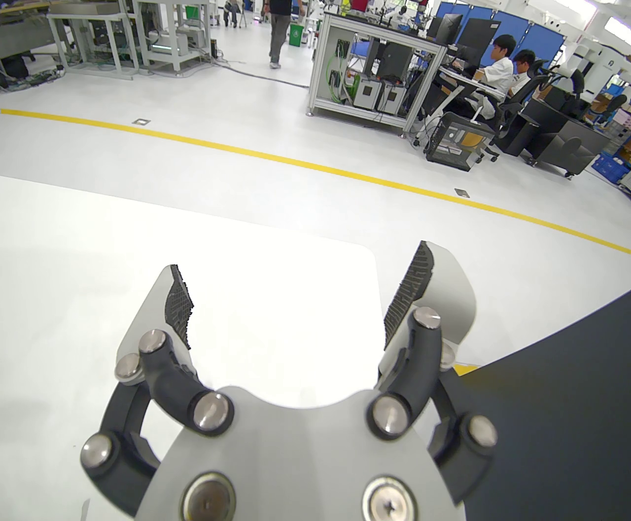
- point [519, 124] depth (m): 2.79
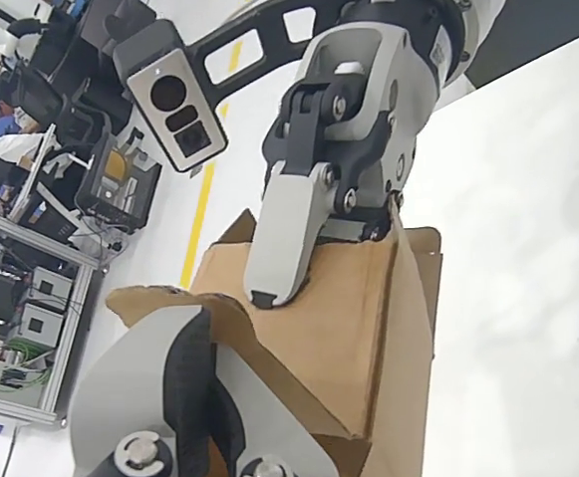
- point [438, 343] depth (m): 0.52
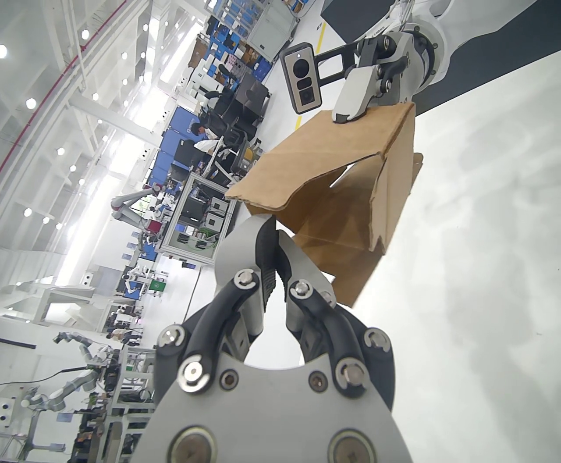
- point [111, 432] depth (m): 2.68
